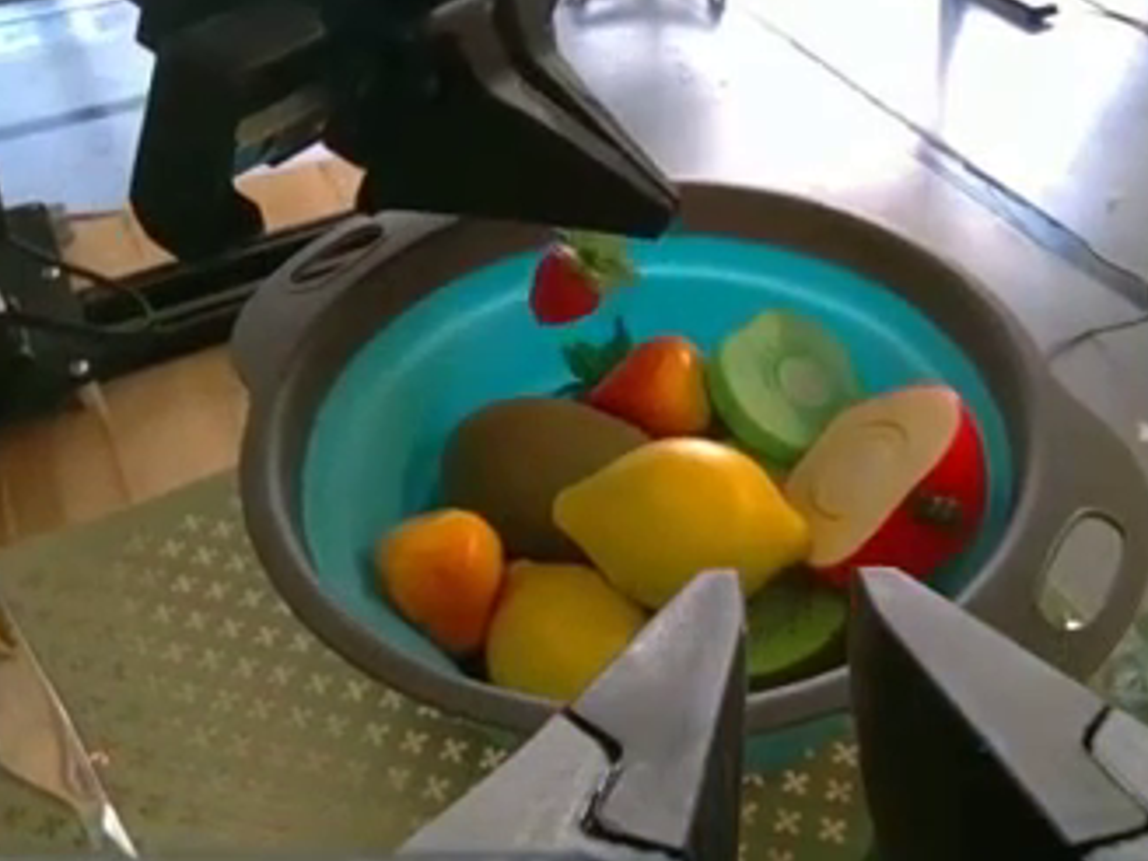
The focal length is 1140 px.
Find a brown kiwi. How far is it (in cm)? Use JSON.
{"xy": [516, 460], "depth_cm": 31.0}
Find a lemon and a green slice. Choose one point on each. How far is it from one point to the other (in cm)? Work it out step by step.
Lemon: at (677, 516), depth ≈ 27.2 cm
Green slice: at (789, 376), depth ≈ 32.8 cm
Offset across the image ≈ 4.7 cm
Depth offset = 32.8 - 27.2 = 5.6 cm
Total distance = √(offset across the image² + depth offset²) = √(4.7² + 5.6²) = 7.3 cm
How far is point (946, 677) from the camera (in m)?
0.08
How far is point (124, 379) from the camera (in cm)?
64.9
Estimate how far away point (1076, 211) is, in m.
2.36
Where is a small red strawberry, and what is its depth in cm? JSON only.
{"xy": [572, 281], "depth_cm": 33.9}
